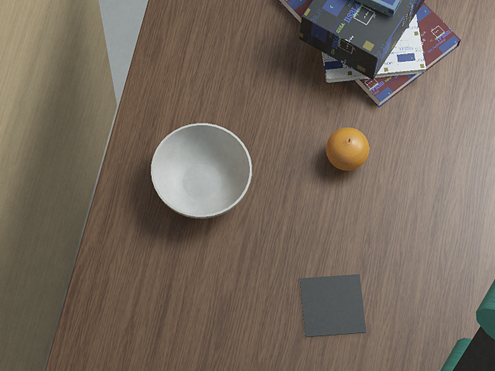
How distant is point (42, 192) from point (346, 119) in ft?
2.154

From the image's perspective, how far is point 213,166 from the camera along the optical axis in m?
1.950

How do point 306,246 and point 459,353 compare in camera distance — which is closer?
point 459,353

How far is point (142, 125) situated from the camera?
1975mm

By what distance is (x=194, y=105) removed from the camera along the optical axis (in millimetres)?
1988

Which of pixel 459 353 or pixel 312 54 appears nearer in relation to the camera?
pixel 459 353

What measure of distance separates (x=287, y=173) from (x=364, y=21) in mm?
238

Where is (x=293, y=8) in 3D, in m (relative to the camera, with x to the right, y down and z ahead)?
(0.067, -0.259, 2.023)

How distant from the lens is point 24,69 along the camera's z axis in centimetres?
208.5

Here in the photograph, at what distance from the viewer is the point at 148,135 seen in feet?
6.463

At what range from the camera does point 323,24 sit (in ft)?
6.304

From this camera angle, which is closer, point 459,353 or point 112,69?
point 459,353

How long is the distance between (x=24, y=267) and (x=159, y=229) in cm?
53.5

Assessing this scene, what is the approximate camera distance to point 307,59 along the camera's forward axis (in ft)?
6.616

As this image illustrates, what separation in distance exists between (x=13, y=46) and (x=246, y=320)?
0.521 metres

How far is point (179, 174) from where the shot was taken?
76.54 inches

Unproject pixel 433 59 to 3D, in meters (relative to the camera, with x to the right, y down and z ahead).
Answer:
(0.268, -0.181, 1.997)

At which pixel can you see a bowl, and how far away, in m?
[201, 170], 1.948 m
